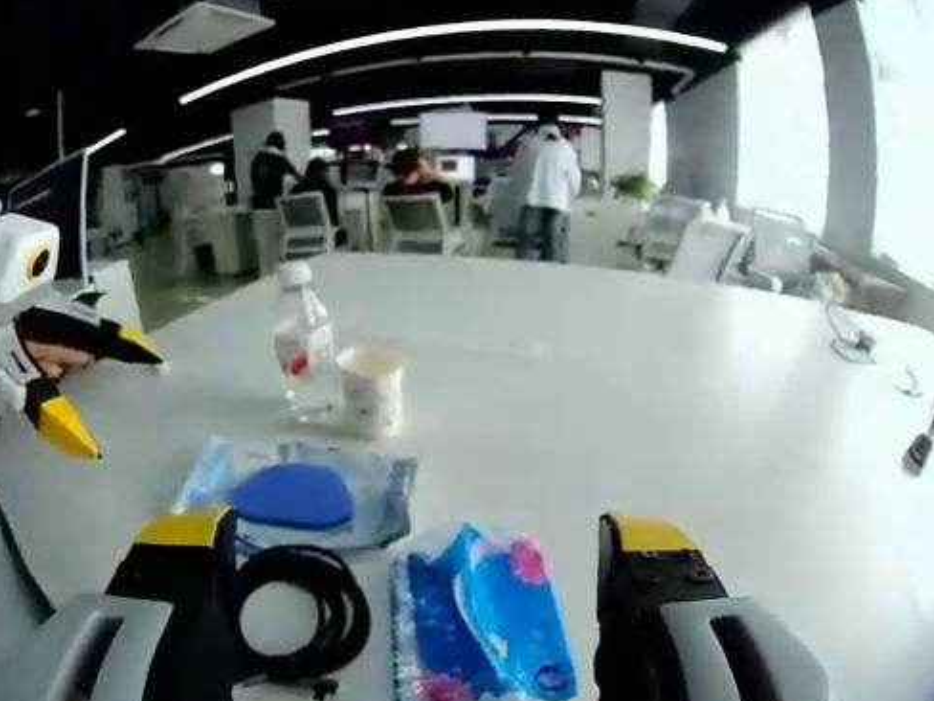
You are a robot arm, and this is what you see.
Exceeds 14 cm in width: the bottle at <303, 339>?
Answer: No
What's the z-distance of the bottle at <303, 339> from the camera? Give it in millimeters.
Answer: 394 mm
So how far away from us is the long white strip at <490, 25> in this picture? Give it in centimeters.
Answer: 315.6 cm
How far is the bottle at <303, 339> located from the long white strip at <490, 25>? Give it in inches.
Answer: 170.4 in
